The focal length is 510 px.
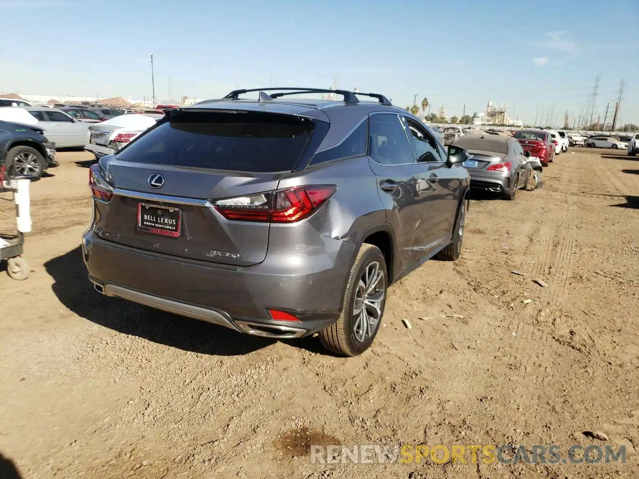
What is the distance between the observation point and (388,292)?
208 inches

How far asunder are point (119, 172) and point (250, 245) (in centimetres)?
109

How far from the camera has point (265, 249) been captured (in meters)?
2.95

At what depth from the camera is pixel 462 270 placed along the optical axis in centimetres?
624

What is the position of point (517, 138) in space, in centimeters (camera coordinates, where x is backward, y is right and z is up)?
(-2402, 932, 478)

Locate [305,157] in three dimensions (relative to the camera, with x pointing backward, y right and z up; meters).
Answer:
(-3.14, -0.09, 0.51)

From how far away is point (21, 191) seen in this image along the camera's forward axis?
4821mm

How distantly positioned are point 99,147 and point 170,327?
10623 mm

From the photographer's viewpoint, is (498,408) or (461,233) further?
(461,233)

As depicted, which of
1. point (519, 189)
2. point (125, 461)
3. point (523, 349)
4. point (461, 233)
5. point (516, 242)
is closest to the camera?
point (125, 461)

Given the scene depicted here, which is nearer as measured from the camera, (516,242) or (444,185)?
(444,185)

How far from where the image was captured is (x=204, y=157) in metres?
3.23

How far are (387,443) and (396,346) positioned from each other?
1.29 metres

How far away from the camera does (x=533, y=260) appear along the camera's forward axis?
685 centimetres

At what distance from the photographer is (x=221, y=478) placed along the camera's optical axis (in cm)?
252

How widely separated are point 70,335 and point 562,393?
3.62 m

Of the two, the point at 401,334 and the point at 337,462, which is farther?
the point at 401,334

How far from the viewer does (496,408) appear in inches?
128

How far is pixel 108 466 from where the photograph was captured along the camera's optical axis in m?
2.56

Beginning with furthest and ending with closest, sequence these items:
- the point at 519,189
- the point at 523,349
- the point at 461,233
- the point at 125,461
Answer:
the point at 519,189 → the point at 461,233 → the point at 523,349 → the point at 125,461

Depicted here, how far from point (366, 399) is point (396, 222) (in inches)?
55.3

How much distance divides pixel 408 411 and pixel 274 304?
110 centimetres

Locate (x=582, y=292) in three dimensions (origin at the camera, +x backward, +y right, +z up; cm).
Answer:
(-555, 287, -58)
